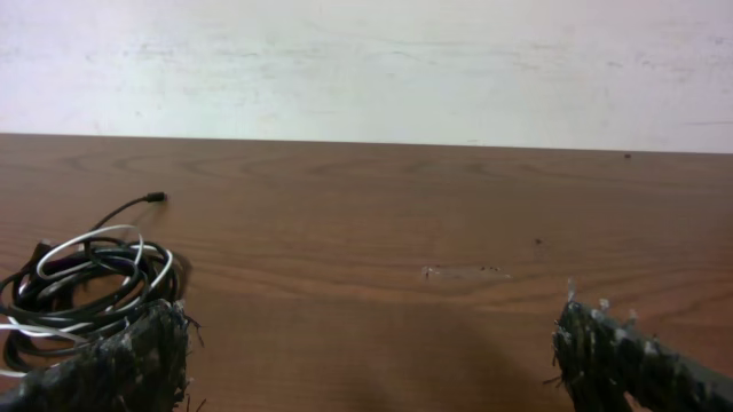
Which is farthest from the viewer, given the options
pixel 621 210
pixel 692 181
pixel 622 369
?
pixel 692 181

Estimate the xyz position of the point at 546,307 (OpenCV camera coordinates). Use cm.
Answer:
(15.6, 8.7, 31.3)

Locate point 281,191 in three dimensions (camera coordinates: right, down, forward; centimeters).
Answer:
(-10.6, -1.6, 48.1)

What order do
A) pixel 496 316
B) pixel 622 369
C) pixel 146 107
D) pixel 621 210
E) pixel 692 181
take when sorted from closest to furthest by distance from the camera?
pixel 622 369
pixel 496 316
pixel 621 210
pixel 692 181
pixel 146 107

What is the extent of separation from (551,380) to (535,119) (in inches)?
15.96

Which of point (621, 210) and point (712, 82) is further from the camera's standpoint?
point (712, 82)

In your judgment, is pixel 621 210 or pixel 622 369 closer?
pixel 622 369

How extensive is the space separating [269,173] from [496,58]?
35.5 centimetres

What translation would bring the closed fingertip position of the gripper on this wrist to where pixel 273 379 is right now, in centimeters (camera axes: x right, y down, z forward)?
(-6.3, 8.8, 16.5)

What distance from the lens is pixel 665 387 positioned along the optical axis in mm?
60

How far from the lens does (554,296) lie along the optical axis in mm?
322

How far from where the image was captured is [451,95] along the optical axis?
54.7 centimetres

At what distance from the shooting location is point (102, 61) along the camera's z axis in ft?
1.906

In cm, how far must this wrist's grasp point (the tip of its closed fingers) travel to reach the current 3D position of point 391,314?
22.3

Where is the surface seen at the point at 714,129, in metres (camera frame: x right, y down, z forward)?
(0.508, -0.108, 0.533)

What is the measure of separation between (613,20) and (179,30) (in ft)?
1.968

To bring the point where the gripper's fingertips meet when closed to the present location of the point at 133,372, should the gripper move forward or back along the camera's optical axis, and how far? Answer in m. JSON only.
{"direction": "back", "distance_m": 0.019}

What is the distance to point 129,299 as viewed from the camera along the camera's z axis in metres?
0.312

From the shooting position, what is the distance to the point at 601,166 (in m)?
0.527

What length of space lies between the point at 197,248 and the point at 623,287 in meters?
0.410

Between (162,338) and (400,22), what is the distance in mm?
515

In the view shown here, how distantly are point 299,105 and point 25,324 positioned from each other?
0.420 metres

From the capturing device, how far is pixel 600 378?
0.072m

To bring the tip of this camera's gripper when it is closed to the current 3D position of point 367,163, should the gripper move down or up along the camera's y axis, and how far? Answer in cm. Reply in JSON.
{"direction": "up", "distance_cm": 9.5}

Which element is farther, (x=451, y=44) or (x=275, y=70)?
(x=275, y=70)

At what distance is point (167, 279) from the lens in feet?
1.056

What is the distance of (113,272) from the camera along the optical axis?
1.147 ft
